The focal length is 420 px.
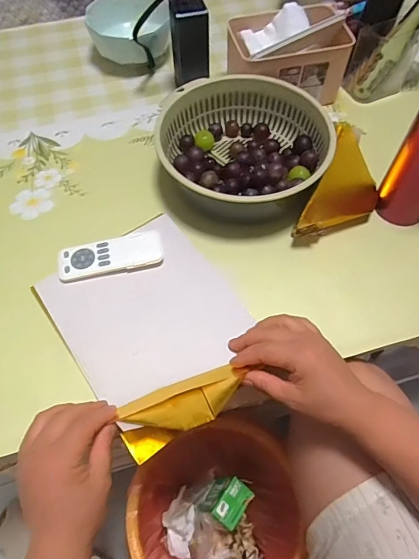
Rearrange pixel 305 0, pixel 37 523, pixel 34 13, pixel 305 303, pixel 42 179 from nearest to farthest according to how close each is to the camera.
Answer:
pixel 37 523 < pixel 305 303 < pixel 42 179 < pixel 305 0 < pixel 34 13

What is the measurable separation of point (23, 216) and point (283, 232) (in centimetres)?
34.7

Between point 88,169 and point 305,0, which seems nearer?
point 88,169

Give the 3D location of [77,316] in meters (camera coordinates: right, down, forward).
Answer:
(-0.155, 0.044, 0.486)

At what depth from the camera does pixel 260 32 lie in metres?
0.655

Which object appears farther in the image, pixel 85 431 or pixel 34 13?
pixel 34 13

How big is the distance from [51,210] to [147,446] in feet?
1.104

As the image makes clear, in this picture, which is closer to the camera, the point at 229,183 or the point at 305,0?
the point at 229,183

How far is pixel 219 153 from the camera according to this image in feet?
1.999

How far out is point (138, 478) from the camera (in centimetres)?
61.1

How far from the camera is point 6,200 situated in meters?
0.577

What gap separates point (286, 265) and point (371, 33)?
368mm

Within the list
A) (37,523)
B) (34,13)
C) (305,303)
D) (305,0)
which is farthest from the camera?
(34,13)

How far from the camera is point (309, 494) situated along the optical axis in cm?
47.3

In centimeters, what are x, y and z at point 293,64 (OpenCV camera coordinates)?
(12.0, -30.7, 59.3)

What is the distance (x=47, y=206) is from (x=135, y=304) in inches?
7.72

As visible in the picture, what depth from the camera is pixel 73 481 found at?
1.094 feet

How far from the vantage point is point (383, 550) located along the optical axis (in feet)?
1.278

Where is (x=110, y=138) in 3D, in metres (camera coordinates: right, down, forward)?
(-0.152, -0.218, 0.640)

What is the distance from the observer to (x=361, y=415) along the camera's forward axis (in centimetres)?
37.3

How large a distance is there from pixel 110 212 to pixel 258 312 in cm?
24.6

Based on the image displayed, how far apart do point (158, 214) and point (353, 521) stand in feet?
1.357

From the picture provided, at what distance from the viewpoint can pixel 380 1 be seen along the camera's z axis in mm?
582
